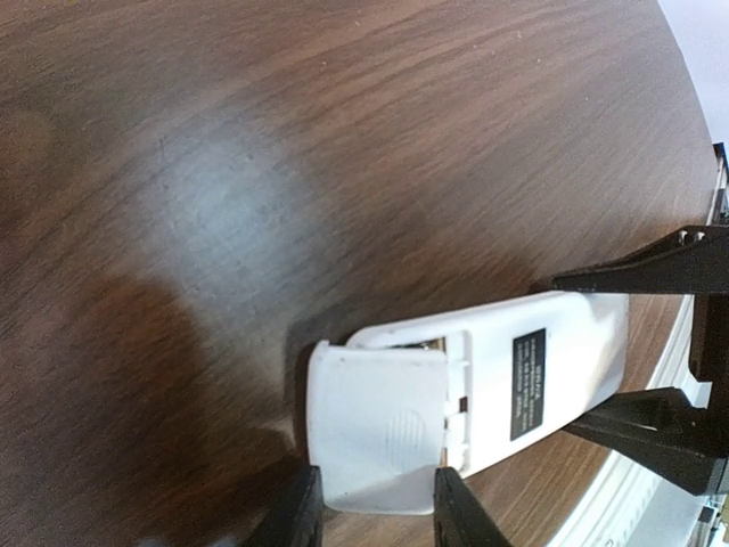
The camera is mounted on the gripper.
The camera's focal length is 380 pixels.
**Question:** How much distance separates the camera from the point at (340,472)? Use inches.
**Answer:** Roughly 3.6 inches.

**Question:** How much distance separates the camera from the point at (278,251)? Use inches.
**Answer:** Roughly 3.9 inches.

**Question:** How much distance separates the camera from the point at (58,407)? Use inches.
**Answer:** Roughly 2.7 inches.

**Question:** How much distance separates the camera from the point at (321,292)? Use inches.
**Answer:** Roughly 4.1 inches.

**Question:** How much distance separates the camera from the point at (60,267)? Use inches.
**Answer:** Roughly 2.8 inches.

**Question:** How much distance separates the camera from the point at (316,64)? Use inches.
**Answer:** Roughly 4.1 inches.

